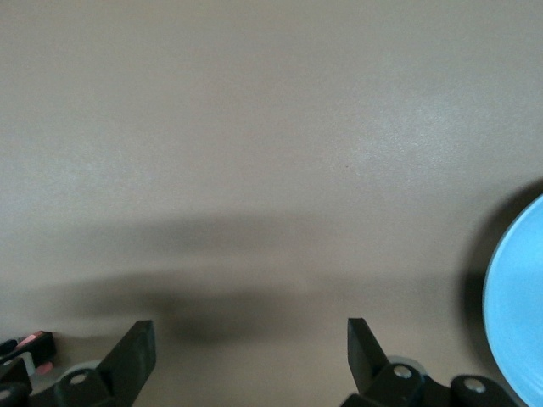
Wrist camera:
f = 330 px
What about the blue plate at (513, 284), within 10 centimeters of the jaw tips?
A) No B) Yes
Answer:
A
